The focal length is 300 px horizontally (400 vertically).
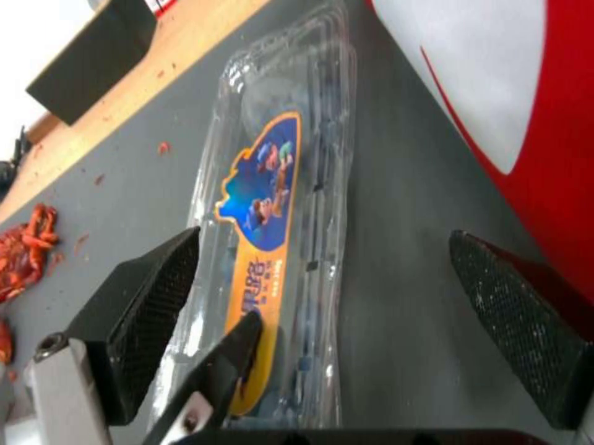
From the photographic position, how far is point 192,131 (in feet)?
1.064

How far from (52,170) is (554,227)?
2.243 ft

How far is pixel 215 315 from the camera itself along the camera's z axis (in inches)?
7.85

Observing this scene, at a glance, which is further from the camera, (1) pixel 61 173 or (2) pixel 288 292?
(1) pixel 61 173

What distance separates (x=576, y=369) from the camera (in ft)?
0.221

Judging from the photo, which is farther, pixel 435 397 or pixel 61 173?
pixel 61 173

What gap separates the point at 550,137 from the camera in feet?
0.272

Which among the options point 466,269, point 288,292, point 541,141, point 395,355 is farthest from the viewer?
point 288,292

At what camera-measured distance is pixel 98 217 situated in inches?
14.00

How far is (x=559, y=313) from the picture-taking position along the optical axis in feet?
0.234

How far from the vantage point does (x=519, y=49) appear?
7.8cm

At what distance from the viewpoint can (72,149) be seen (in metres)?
0.522

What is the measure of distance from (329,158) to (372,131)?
0.101ft

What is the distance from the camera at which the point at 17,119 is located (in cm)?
67.5

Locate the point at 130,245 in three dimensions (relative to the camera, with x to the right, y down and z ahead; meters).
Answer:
(-0.166, 0.015, 0.293)

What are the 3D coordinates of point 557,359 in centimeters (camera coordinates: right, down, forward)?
(6.1, 2.4, 7.1)

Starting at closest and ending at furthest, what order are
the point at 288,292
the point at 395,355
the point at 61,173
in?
the point at 395,355
the point at 288,292
the point at 61,173

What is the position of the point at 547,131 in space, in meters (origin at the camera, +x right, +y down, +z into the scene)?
(0.069, -0.020, 0.083)

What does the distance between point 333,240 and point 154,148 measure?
0.272m

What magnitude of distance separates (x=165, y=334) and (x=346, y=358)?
0.282 feet

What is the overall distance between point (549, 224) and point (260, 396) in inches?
5.22

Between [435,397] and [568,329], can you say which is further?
[435,397]

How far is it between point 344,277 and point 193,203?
6.36 inches
